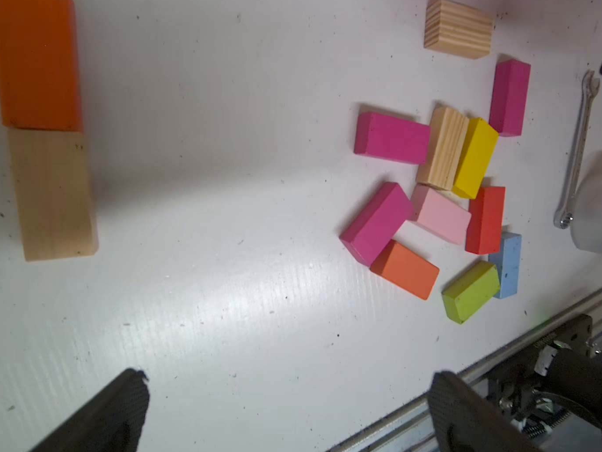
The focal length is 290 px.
Prompt: What is the remaining forward travel for the fingers to reach the wood block at x=49, y=165?
Response: 7.5 centimeters

Prompt: Would you say the orange block at x=32, y=9 is less than 11 centimeters from the gripper's fingertips? Yes or no?
Response: no

Prompt: Relative to my gripper, is the wood block at x=49, y=165 on the left or the right?
Response: left

Prompt: Approach-axis distance from fingertips to the pink block at x=386, y=211, please.
Response: 14.0 centimeters

Prompt: Give the horizontal offset in the image from the fingertips to the pink block at x=386, y=211.
Response: 7.4 centimeters right

Prompt: Camera frame question: should the TCP go up or down to point at the wood block at x=49, y=165?
Response: up

